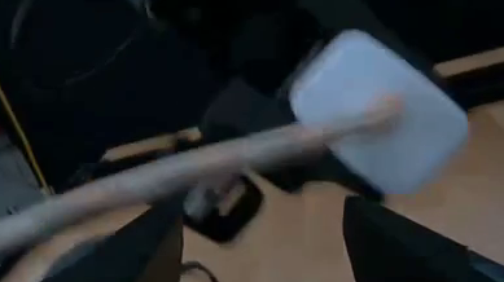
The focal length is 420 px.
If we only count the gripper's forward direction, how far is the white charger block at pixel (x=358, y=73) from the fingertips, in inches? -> 0.4 inches forward.
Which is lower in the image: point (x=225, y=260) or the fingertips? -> In the image, point (x=225, y=260) appears lower than the fingertips.
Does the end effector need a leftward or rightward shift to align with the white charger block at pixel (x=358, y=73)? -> Looks like right.
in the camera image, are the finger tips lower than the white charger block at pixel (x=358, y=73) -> Yes.
